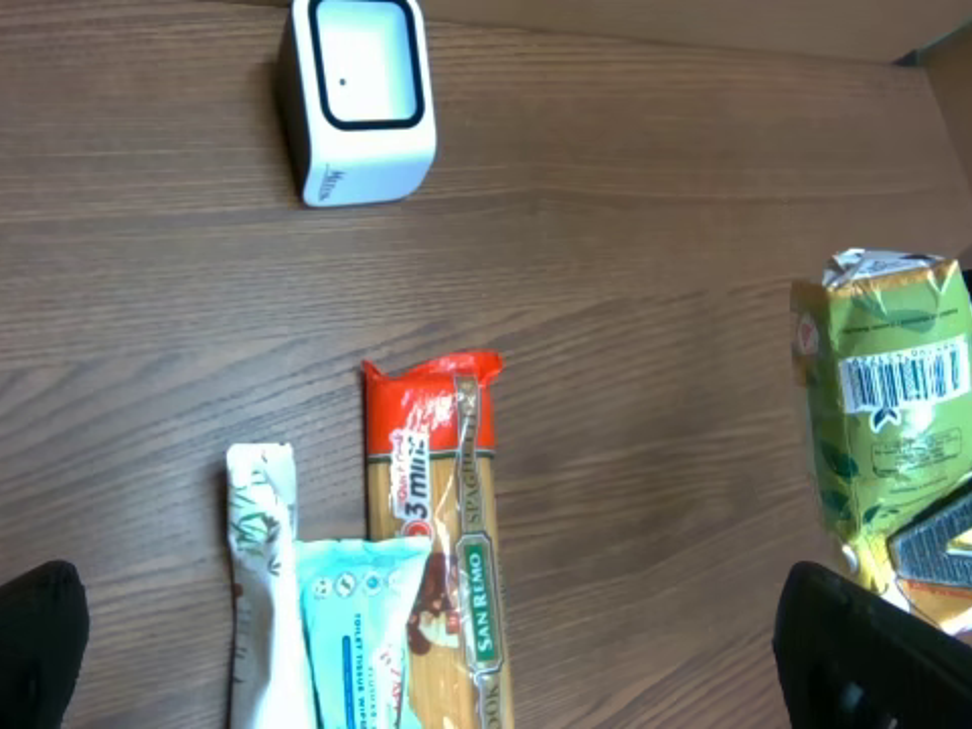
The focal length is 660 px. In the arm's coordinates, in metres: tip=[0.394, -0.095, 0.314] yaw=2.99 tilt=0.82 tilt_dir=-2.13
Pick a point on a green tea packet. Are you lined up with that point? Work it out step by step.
Green tea packet: at (910, 414)
Spot straight below the gripper: (200, 561)
Offset right in the image ≈ 0.180 m
Offset up in the image ≈ 0.049 m
Image right, in the arm's axes = (cos(yaw), sin(yaw)) = (cos(2.99), sin(2.99)) = (-0.989, 0.151)
Image up, in the arm's axes = (-sin(yaw), cos(yaw)) = (-0.151, -0.989)
Move = offset right × image right + offset up × image up = 0.180 × (-0.989, 0.151) + 0.049 × (-0.151, -0.989) = (-0.185, -0.021) m
Goal = tip + move = (0.394, -0.095) + (-0.185, -0.021) = (0.209, -0.116) m
Distance to move = √((-0.185)² + (-0.021)²) = 0.186 m
Lined up (within 0.02 m)? 0.186 ≥ 0.02, so no
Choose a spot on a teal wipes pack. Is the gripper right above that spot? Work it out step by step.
Teal wipes pack: at (361, 576)
Spot straight below the gripper: (200, 561)
Offset right in the image ≈ 0.086 m
Offset up in the image ≈ -0.007 m
Image right, in the arm's axes = (cos(yaw), sin(yaw)) = (cos(2.99), sin(2.99)) = (-0.989, 0.151)
Image up, in the arm's axes = (-sin(yaw), cos(yaw)) = (-0.151, -0.989)
Move = offset right × image right + offset up × image up = 0.086 × (-0.989, 0.151) + (-0.007) × (-0.151, -0.989) = (-0.084, 0.020) m
Goal = tip + move = (0.394, -0.095) + (-0.084, 0.020) = (0.310, -0.075) m
Distance to move = √((-0.084)² + 0.020²) = 0.086 m
Lined up (within 0.02 m)? 0.086 ≥ 0.02, so no
